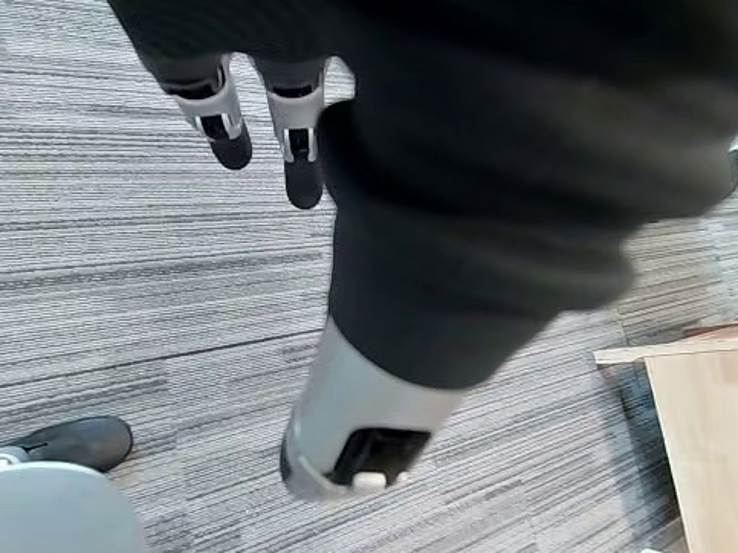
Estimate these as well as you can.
From the viewpoint of this photo, point (735, 367) is 0.708 m away.
The range from the camera to point (411, 271) is 0.061 m.
Looking at point (714, 237) and point (265, 258), the camera sits closer to point (265, 258).
The picture puts point (226, 524) at a depth of 0.535 m.
Checking point (32, 365) against point (526, 119), the one with less depth is point (526, 119).
Point (411, 271) and point (226, 524) sit about 0.578 m from each other.
The distance from point (265, 258) to point (735, 367) is 0.686 m.
